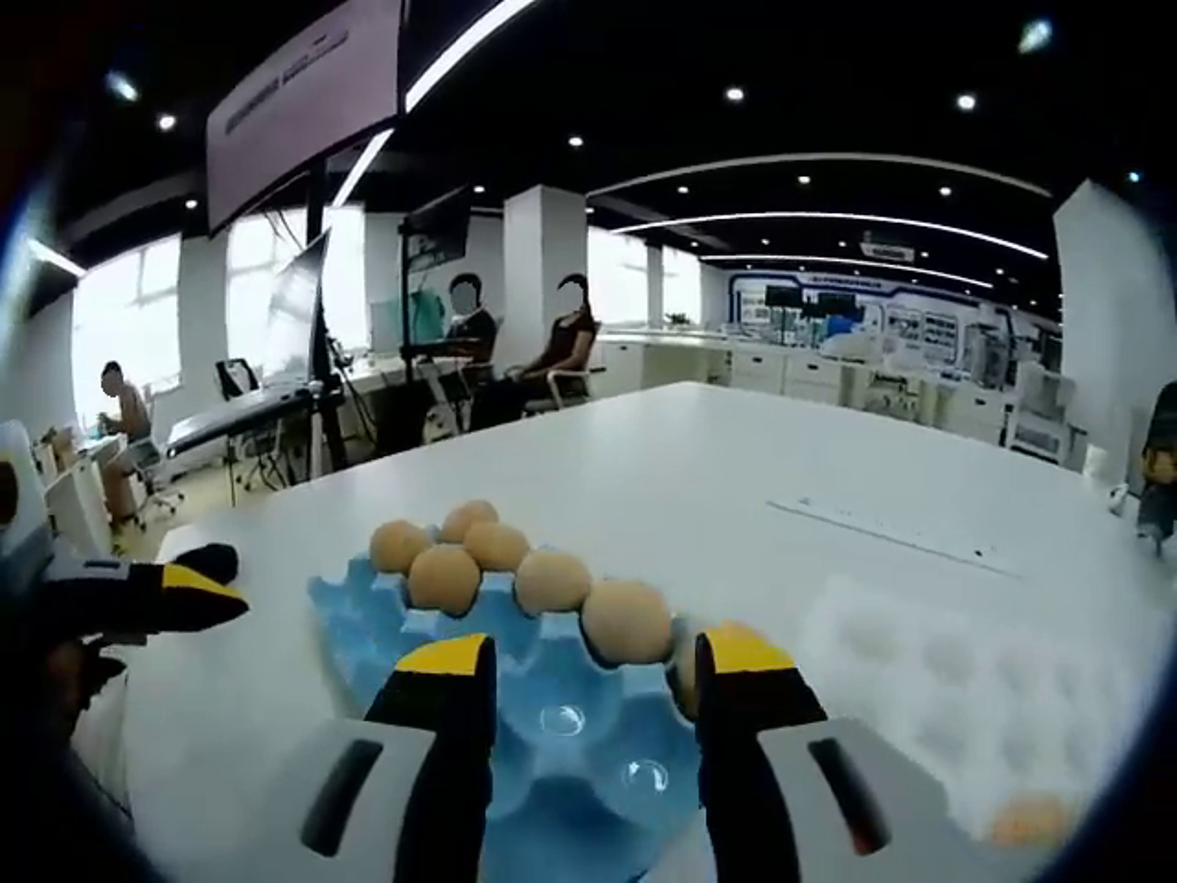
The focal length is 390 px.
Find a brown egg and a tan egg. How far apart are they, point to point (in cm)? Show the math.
Brown egg: pixel (554, 580), depth ≈ 18.2 cm
Tan egg: pixel (444, 574), depth ≈ 18.5 cm
Gap in the image plane ≈ 5.9 cm
Depth gap = 18.5 − 18.2 = 0.3 cm
Straight-line distance = √(gap in the image plane² + depth gap²) = √(5.9² + 0.3²) = 5.9 cm
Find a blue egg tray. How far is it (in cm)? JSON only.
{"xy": [594, 758], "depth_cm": 10.6}
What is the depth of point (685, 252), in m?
5.873
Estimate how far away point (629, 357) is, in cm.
319.3
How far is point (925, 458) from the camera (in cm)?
46.7
